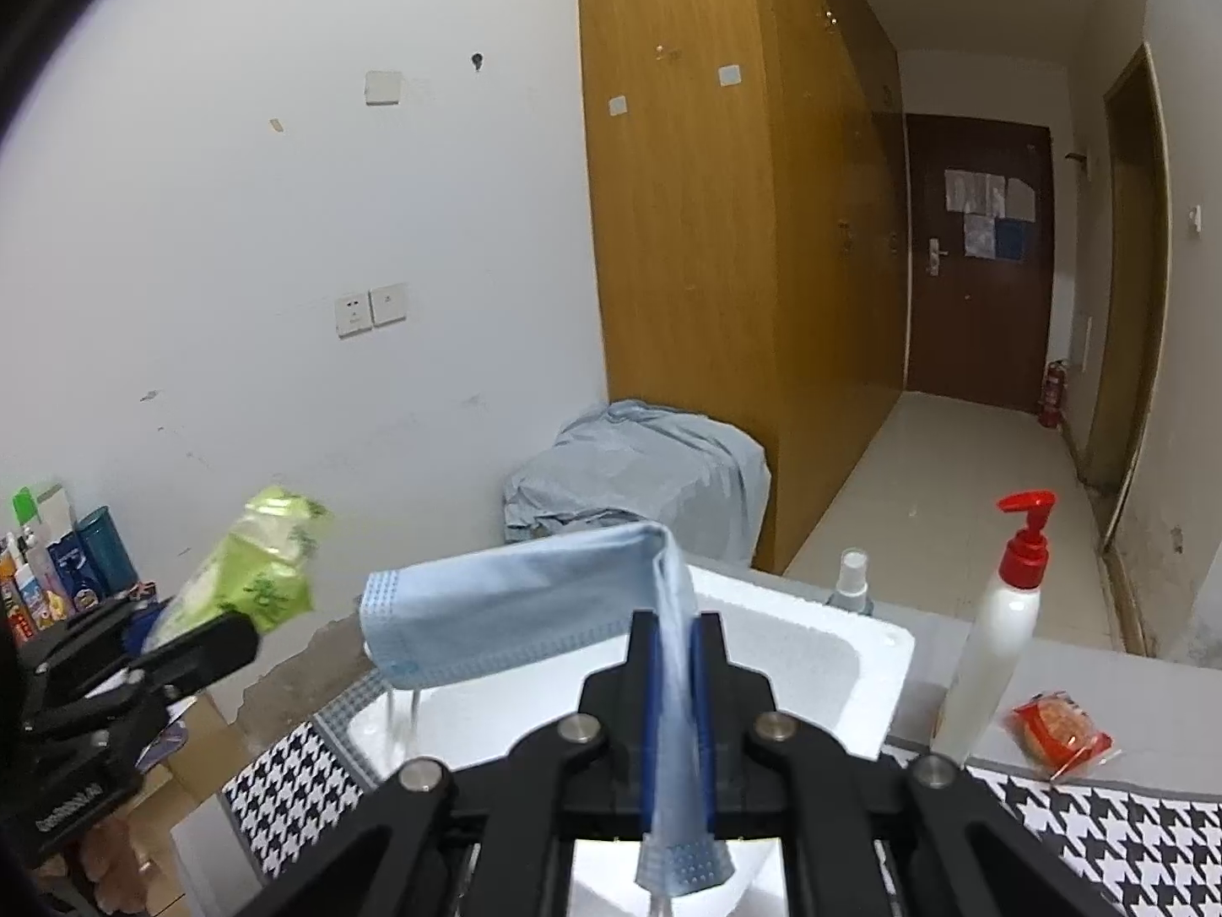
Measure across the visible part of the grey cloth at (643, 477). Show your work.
True size ≈ 66.5 cm
Edges: (525, 465), (769, 491)
Size in pixels = √((769 - 525)² + (491 - 465)²) = 245 px
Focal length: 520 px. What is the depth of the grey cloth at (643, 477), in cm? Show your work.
Distance = focal length · true size / size in pixels = 520 · 66.5 / 245 = 141.1 cm
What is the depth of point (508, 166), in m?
1.084
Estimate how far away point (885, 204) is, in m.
2.206
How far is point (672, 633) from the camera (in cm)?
10.8
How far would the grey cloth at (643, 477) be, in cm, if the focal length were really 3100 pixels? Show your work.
Distance = focal length · true size / size in pixels = 3100 · 66.5 / 245 = 841.4 cm
